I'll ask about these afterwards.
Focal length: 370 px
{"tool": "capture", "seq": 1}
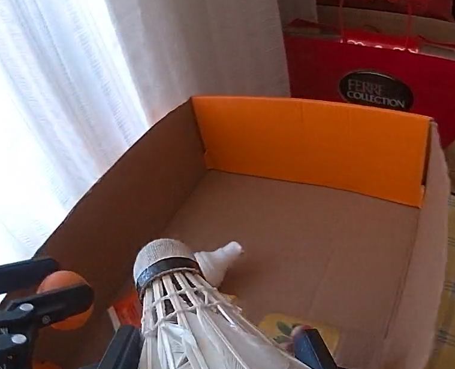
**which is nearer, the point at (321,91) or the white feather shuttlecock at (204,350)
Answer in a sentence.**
Checking the point at (321,91) against the white feather shuttlecock at (204,350), the one with less depth is the white feather shuttlecock at (204,350).

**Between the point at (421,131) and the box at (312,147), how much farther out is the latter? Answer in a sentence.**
Compared with the point at (421,131), the box at (312,147) is farther from the lens by 69mm.

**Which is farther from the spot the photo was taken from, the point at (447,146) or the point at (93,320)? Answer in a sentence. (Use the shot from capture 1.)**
Of the point at (447,146) and the point at (93,320), the one sitting further away is the point at (447,146).

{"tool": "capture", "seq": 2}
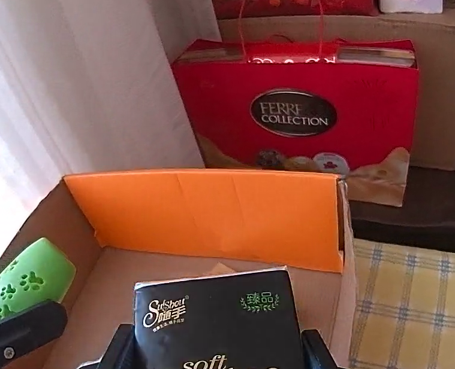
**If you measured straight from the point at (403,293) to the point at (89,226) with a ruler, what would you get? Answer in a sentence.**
The distance separating the point at (403,293) and the point at (89,226) is roughly 283mm.

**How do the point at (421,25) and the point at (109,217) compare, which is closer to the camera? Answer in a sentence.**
In the depth comparison of the point at (421,25) and the point at (109,217), the closer one is the point at (109,217).

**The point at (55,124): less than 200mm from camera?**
No.

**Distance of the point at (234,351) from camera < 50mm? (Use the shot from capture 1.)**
No.

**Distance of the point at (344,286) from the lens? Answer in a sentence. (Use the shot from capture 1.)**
The image puts the point at (344,286) at a depth of 271mm.

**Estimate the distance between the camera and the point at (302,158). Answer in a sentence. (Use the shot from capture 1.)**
The depth of the point at (302,158) is 348mm.

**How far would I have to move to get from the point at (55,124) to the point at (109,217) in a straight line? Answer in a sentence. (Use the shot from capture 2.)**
The Euclidean distance from the point at (55,124) to the point at (109,217) measures 106mm.

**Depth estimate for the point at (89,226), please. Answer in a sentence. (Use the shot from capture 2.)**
By my estimate, the point at (89,226) is 335mm from the camera.

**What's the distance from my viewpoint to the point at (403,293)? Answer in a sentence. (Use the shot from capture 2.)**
The distance from the camera to the point at (403,293) is 247mm.

